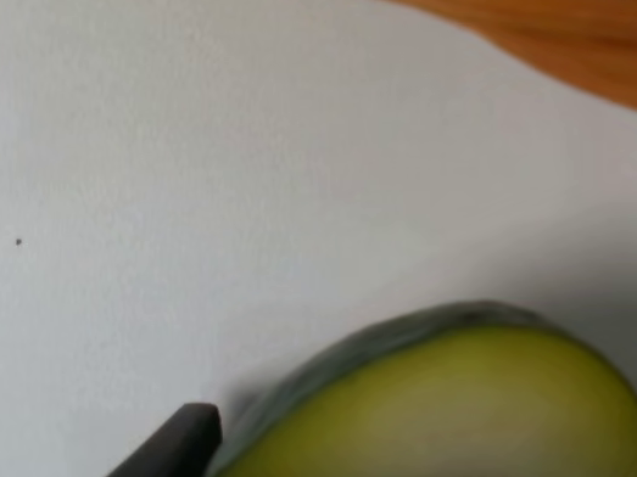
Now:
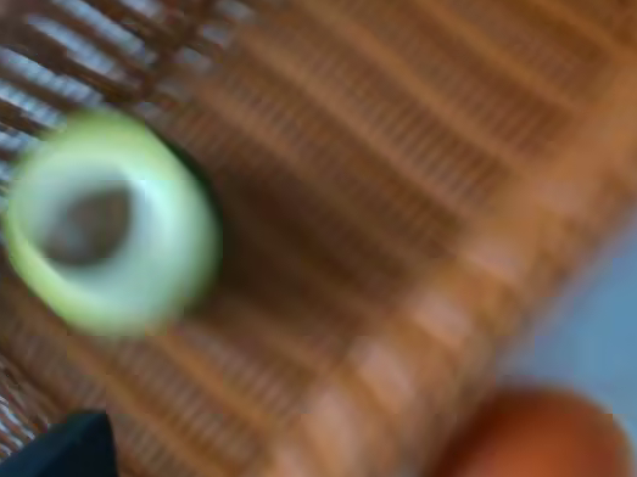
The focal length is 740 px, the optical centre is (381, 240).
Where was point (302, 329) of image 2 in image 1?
out of view
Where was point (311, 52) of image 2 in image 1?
out of view
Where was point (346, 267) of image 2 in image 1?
out of view
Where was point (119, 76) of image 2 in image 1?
out of view
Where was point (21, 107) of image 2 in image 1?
out of view
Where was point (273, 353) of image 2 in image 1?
out of view
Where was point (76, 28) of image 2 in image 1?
out of view
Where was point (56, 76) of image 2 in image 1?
out of view
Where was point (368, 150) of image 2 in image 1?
out of view
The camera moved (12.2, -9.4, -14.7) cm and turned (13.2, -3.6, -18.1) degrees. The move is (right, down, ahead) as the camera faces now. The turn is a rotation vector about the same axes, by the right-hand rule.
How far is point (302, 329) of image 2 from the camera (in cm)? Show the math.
In image 1: out of view, so can't triangulate
Depth ≈ 28.0 cm
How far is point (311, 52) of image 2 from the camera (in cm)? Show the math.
In image 1: out of view, so can't triangulate
Depth ≈ 29.0 cm
